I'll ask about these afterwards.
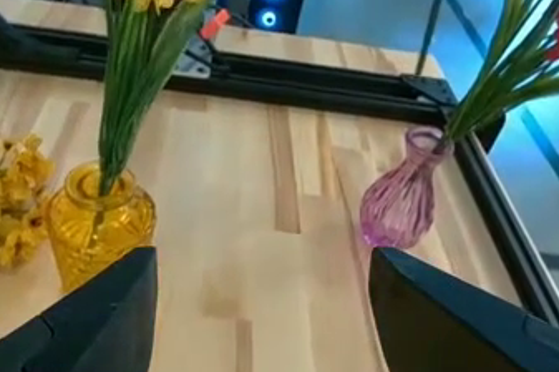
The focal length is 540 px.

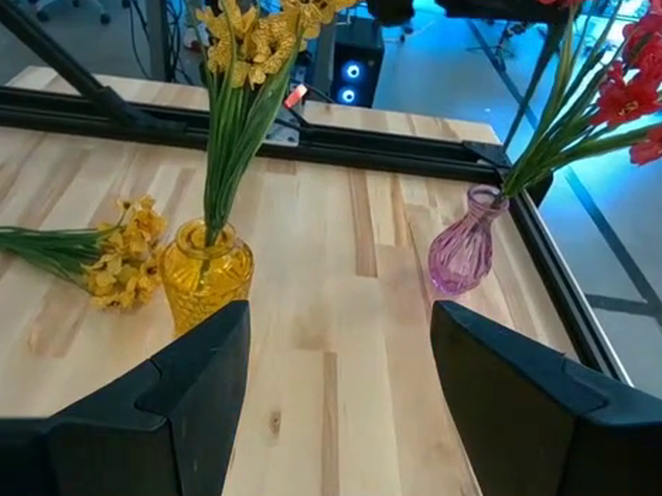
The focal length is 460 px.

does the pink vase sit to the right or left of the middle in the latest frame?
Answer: right
